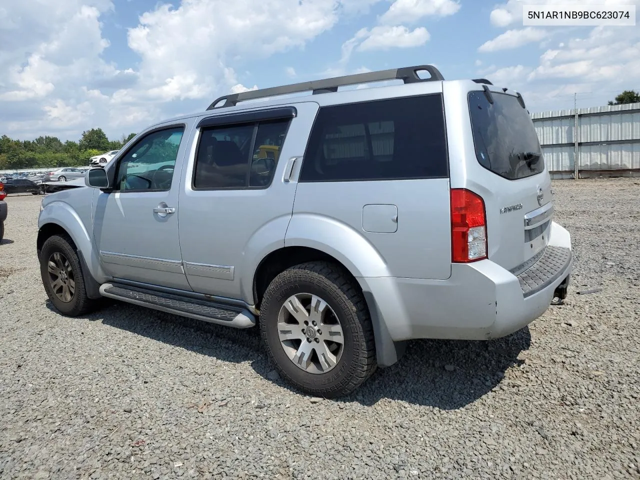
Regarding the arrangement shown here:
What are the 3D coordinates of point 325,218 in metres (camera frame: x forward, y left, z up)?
(3.16, -0.04, 0.14)

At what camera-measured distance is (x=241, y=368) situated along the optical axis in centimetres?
379

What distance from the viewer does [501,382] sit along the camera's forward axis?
132 inches

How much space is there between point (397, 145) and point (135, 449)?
2.36m

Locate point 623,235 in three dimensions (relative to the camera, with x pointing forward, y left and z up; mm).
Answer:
(7465, -4640, 73)

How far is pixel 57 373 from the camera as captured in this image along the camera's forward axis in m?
3.83

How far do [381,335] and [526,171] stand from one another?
1483 mm

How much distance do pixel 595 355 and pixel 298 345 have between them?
218 cm

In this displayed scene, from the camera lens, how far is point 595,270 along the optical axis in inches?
223

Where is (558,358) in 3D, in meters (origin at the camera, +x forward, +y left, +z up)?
(3.59, -1.76, -0.87)

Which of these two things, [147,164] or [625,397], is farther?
[147,164]

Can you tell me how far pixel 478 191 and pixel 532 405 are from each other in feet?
4.59

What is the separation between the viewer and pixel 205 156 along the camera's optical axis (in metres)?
3.98

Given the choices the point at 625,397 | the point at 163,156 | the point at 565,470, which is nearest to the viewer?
the point at 565,470

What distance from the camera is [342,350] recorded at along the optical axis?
10.2 feet

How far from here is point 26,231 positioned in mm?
12523

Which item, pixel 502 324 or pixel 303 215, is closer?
pixel 502 324

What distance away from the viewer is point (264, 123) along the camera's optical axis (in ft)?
11.9

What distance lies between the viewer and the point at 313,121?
11.0 feet

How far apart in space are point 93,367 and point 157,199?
1.46m

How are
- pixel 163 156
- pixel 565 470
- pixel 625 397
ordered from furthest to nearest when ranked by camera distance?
1. pixel 163 156
2. pixel 625 397
3. pixel 565 470

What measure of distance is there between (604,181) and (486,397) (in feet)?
50.4
